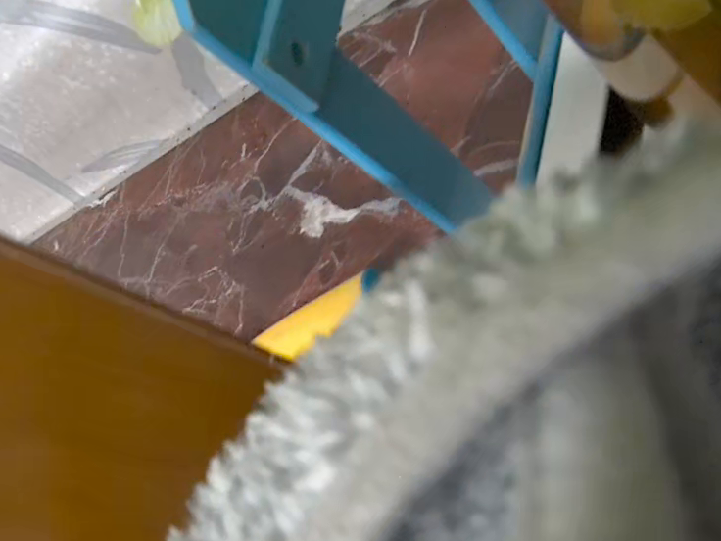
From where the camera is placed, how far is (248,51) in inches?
6.50

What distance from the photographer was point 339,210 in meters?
0.353

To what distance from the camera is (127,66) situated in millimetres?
474

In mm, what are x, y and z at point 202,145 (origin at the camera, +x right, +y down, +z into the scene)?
(-112, -79, 460)

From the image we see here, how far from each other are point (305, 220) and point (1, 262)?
27.8 centimetres

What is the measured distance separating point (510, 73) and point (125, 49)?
0.275 metres

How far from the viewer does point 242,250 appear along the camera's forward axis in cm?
39.2

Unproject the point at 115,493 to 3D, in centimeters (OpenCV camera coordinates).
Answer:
(-3.9, 3.3, 9.7)

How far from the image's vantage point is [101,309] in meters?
0.103

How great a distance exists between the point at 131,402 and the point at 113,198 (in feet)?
1.515

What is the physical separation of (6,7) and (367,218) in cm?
29.0

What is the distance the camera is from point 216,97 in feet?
1.550

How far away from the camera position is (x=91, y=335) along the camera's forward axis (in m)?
0.100

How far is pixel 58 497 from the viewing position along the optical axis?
8.9 centimetres

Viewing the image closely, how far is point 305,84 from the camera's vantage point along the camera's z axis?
0.174m

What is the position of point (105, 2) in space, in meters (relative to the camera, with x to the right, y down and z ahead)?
(-0.166, -0.159, 0.427)
